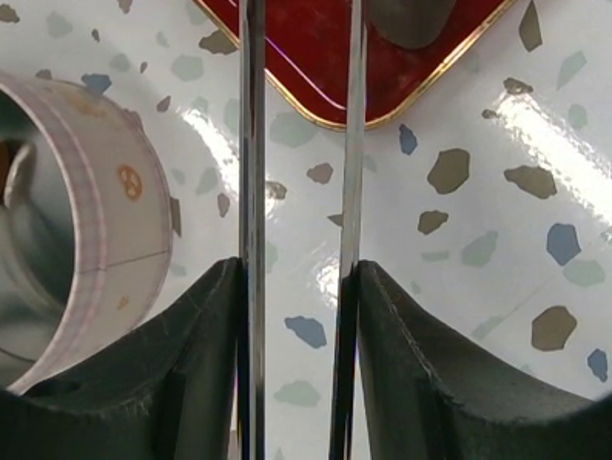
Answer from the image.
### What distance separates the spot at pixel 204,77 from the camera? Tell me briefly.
10.3 in from the camera.

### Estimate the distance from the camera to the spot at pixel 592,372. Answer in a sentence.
It's 9.0 in away.

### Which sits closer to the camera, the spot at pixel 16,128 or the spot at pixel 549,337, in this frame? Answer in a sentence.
I'd say the spot at pixel 549,337.

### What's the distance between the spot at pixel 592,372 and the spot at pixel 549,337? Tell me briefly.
0.8 in or so.

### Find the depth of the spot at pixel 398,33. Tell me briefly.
Close to 8.4 in.

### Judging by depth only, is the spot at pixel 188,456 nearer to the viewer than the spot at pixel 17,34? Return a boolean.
true

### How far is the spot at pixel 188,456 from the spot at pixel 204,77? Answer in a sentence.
My estimate is 8.1 in.

